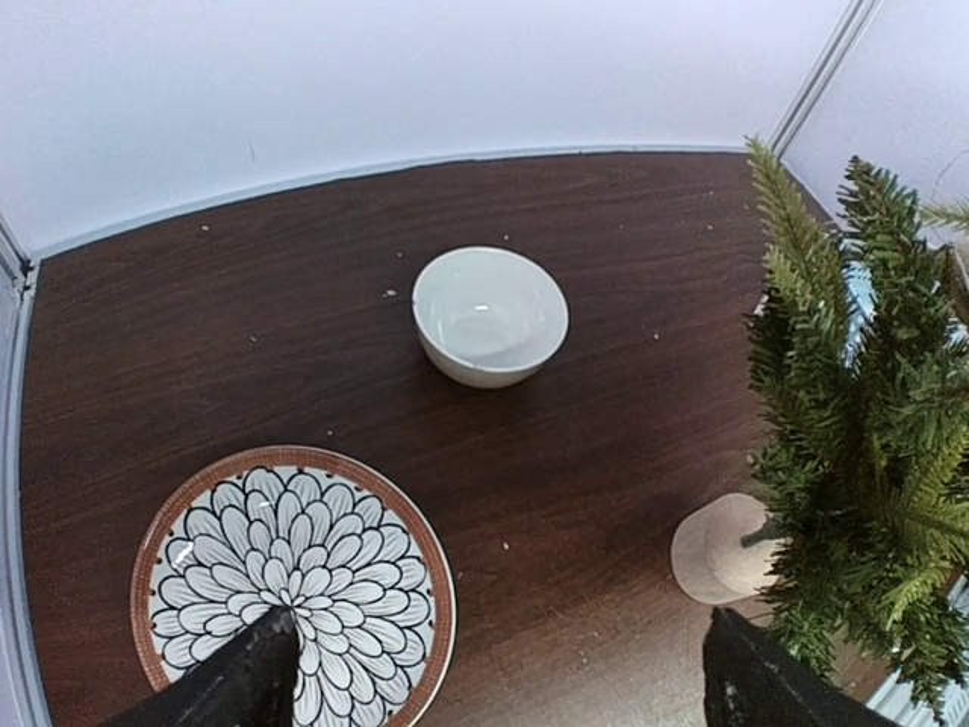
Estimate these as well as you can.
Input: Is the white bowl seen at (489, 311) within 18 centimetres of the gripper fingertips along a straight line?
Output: No
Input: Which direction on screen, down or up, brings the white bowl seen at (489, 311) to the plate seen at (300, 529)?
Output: Down
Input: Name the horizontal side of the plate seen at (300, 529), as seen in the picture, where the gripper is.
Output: Right
